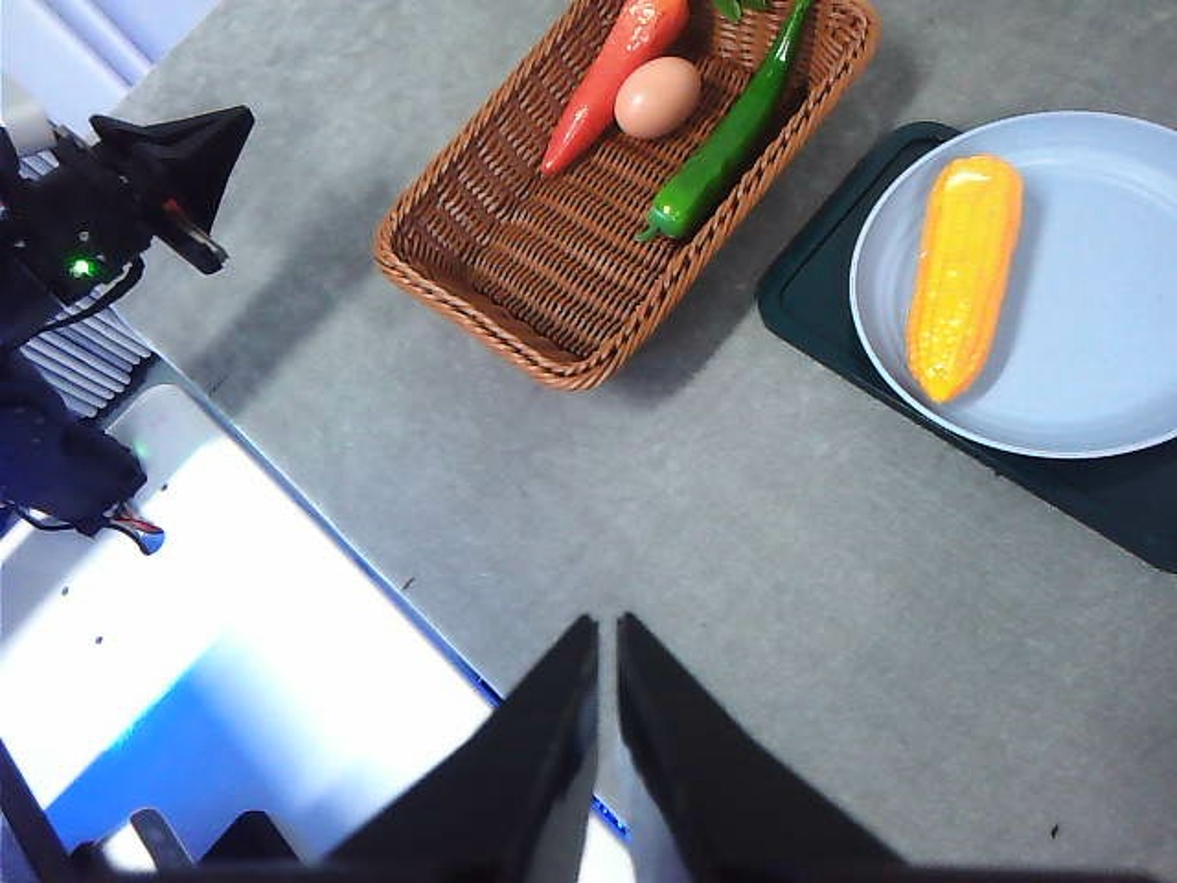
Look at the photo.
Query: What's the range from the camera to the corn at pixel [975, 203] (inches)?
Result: 16.7 in.
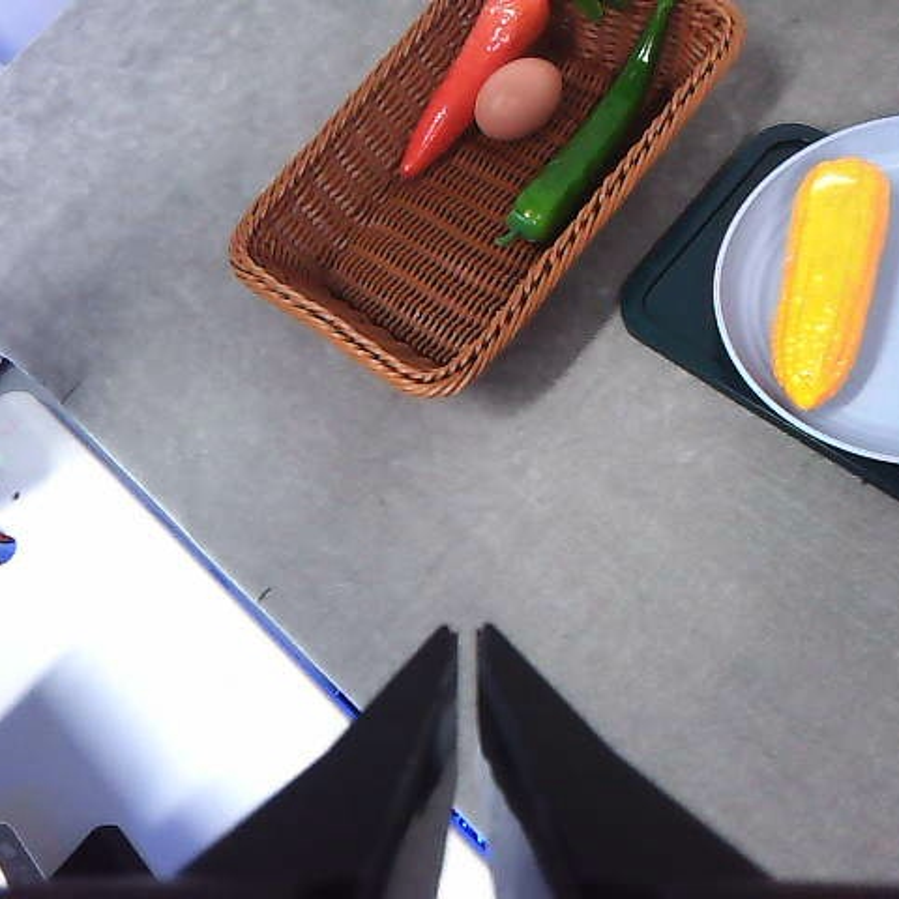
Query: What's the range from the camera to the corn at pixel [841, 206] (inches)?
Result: 16.7 in.
